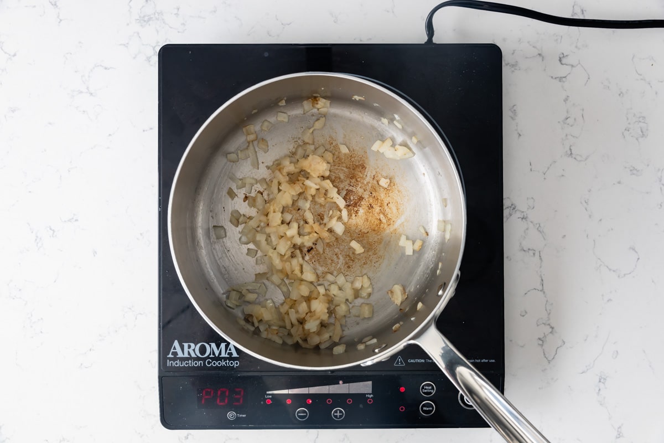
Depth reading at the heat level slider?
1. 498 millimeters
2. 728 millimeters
1.
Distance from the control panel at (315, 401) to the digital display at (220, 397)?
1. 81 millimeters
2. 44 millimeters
1.
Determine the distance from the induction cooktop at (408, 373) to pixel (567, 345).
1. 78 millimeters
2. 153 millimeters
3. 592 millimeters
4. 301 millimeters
2.
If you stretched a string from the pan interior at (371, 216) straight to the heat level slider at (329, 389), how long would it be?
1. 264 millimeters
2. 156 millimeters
2.
